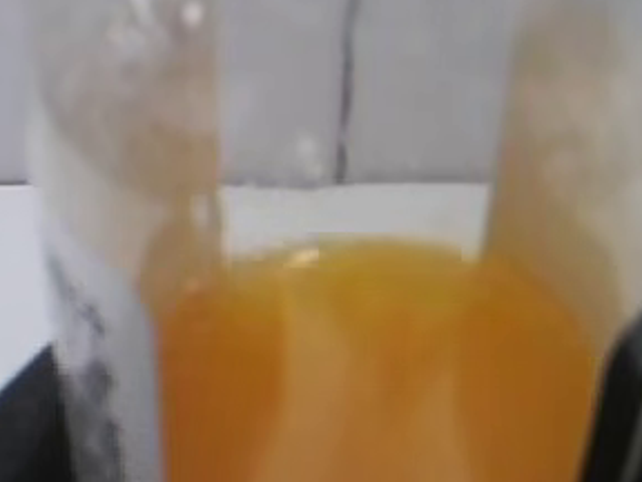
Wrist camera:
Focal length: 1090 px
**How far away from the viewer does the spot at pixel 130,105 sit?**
~29.3 centimetres

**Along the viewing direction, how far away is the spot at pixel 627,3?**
~33.7 centimetres

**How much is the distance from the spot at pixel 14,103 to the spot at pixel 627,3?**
~19.5 centimetres

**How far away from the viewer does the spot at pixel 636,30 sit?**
~33.8 centimetres

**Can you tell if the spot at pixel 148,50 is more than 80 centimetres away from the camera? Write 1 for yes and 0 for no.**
0

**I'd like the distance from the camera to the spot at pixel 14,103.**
~34.5 centimetres

